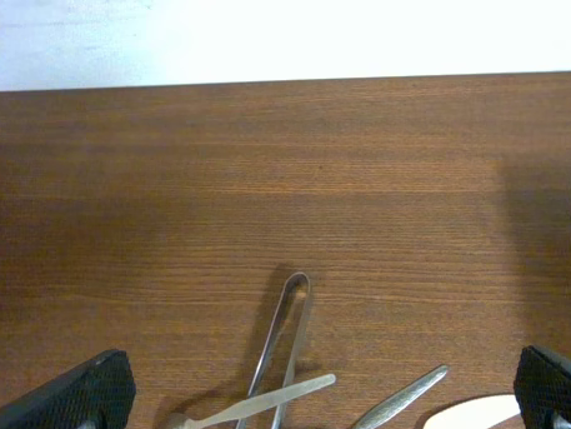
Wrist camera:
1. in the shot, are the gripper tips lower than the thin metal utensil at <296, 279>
Yes.
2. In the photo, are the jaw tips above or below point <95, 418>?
The jaw tips appear above point <95, 418> in the photo.
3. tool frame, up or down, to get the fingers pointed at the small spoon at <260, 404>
Move the gripper down.
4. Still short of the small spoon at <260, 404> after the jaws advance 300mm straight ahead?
No
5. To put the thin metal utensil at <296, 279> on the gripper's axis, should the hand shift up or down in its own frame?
The gripper should go down.
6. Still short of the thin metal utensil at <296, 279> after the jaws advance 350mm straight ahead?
No
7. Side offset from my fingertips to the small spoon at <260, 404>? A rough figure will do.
Close to 5cm to the left.
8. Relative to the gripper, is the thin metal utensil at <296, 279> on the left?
Yes
